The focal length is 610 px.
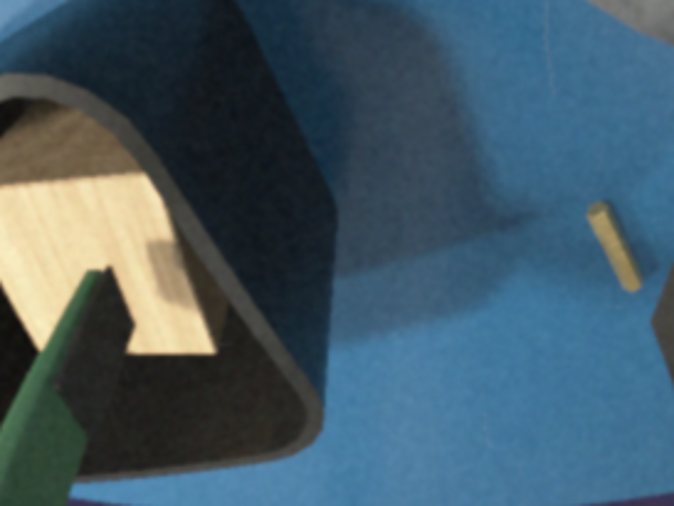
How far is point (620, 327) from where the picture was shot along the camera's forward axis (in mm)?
213

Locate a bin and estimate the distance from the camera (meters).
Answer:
[201, 159], 0.105 meters

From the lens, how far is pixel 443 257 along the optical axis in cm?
19.5

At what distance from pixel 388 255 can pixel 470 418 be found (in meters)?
0.099

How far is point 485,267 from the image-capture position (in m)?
0.197

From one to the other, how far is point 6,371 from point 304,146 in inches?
4.95

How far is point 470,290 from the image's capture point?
0.667ft

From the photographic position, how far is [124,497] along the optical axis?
1.056 feet

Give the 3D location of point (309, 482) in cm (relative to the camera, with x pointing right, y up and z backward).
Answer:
(-1.5, -11.5, -29.3)

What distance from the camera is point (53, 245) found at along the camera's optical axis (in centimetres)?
12.7

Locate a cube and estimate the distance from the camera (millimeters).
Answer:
[80, 220], 122 millimeters

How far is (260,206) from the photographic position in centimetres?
12.6

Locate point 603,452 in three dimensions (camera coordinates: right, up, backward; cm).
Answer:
(12.9, -10.1, -27.2)

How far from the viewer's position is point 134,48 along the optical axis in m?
0.099

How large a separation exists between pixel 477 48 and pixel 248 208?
0.075 m
